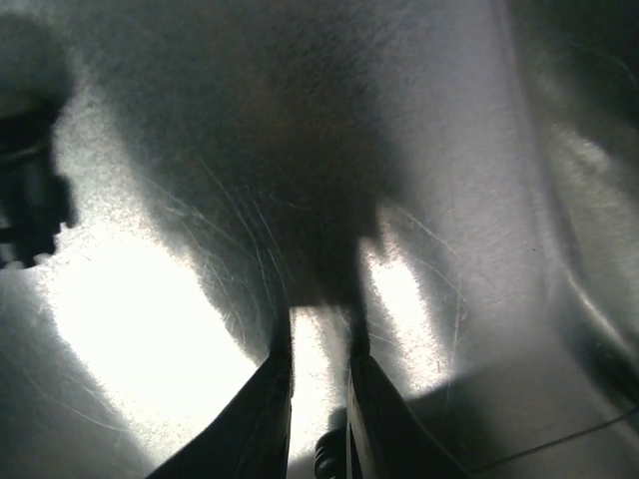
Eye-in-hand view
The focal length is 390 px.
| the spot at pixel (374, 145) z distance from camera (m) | 0.075 |
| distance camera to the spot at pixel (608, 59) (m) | 0.071 |
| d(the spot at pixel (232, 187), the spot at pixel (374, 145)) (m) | 0.029 |
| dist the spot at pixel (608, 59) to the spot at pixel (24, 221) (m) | 0.114 |
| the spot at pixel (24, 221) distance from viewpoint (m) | 0.075 |
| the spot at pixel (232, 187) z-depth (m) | 0.077 |
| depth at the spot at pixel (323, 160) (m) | 0.076 |
